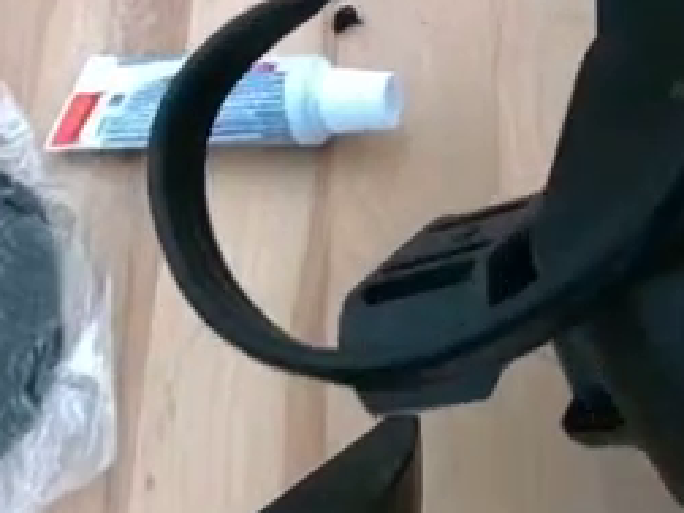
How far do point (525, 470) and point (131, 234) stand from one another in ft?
0.412

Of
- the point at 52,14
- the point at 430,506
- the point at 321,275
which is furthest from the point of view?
the point at 52,14

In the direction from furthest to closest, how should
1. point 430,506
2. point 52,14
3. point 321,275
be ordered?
point 52,14, point 321,275, point 430,506

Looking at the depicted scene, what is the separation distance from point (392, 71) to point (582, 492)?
0.434 feet

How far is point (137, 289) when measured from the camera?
0.245m

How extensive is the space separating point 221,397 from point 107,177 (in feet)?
0.256

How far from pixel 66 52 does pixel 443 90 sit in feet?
0.394

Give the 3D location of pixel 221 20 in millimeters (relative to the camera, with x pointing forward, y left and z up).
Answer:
(283, 36, 72)

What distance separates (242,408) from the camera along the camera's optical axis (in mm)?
222

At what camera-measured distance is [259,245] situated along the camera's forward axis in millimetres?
243

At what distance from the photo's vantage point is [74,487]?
0.731ft

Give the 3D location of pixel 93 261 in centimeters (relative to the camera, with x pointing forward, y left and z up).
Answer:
(25.1, 6.6, -0.2)

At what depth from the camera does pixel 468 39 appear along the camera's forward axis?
0.260 meters

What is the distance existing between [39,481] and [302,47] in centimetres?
14.1

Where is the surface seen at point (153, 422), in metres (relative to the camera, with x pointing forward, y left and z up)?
(0.226, 0.046, -0.041)

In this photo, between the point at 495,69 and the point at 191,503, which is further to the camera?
the point at 495,69

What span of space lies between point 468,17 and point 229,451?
14.3cm

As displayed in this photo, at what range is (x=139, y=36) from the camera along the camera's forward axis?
287 mm

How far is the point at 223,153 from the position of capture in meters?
0.259

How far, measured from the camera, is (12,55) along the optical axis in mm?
294

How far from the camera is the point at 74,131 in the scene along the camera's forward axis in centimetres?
26.7

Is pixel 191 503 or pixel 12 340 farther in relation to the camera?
pixel 12 340

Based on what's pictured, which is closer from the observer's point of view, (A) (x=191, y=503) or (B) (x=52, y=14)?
(A) (x=191, y=503)
